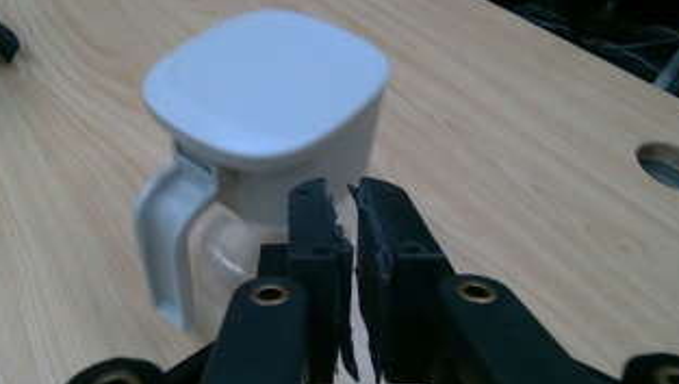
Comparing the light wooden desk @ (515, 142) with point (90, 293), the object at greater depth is the light wooden desk @ (515, 142).
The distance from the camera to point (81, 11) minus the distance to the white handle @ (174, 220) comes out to 9 inches.
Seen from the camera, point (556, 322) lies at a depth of 10 inches.
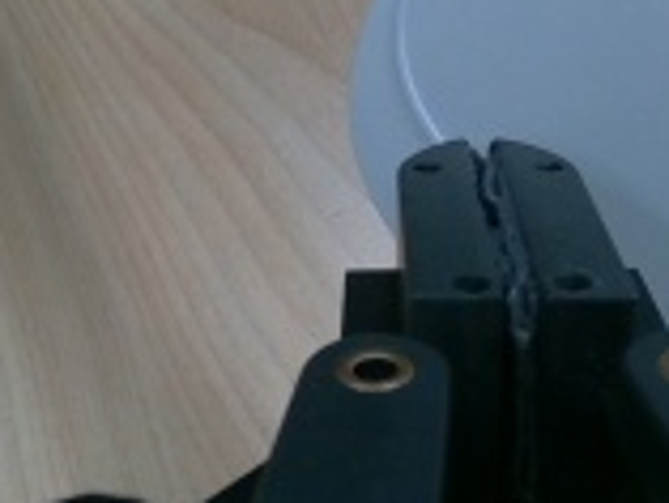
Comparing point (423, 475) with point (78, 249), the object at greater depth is point (78, 249).
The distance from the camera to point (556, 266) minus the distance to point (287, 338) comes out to -6 inches.
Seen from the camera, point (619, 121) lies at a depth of 4 inches.
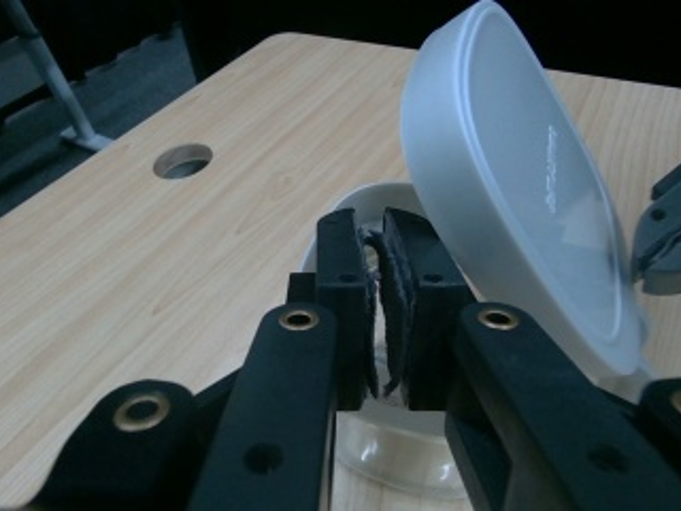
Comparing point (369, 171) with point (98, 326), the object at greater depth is point (369, 171).
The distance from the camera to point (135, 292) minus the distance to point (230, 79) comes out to -7 inches.
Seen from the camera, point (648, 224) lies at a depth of 4 inches.
